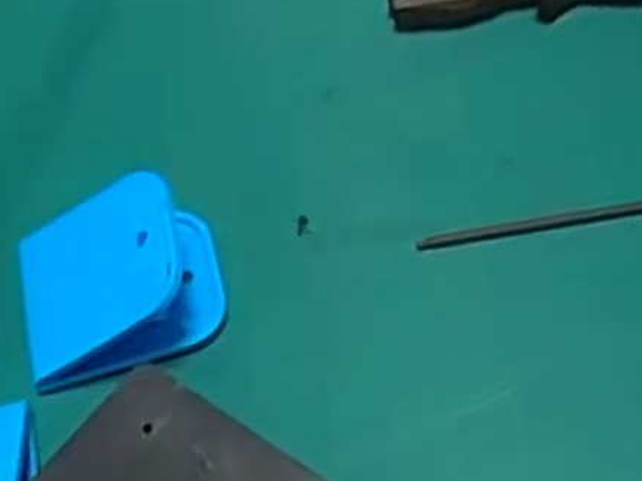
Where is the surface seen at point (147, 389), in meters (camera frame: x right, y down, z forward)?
(-0.044, 0.039, 0.311)

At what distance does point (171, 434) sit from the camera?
0.999ft

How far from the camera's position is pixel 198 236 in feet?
1.167

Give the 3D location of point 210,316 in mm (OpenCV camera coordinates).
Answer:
(-31, 22, 341)

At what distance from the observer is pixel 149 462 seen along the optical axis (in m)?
0.302

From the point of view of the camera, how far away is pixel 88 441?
30.7 cm

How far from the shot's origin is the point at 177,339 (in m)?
0.337

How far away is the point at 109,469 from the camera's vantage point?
11.91 inches

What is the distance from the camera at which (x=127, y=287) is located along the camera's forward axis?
32.8 cm

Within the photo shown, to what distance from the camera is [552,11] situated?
382mm

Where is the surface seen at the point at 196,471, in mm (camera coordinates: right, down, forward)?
(-31, 58, 299)

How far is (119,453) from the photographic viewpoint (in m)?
0.305
